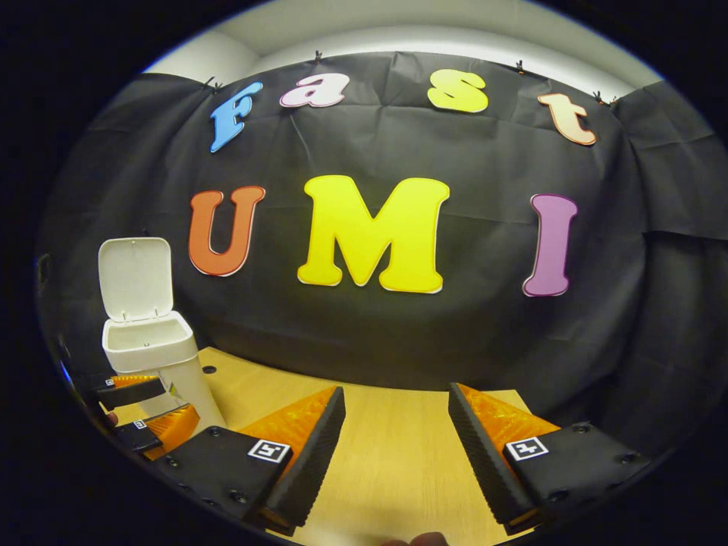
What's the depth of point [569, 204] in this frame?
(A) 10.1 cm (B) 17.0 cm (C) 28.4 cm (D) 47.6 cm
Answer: D
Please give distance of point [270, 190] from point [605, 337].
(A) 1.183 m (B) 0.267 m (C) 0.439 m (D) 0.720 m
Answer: A
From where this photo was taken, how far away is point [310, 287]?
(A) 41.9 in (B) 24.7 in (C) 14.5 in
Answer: B
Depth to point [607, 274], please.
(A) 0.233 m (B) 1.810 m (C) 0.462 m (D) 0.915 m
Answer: C
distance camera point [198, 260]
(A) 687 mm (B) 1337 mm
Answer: A
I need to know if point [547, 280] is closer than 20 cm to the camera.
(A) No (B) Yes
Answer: A
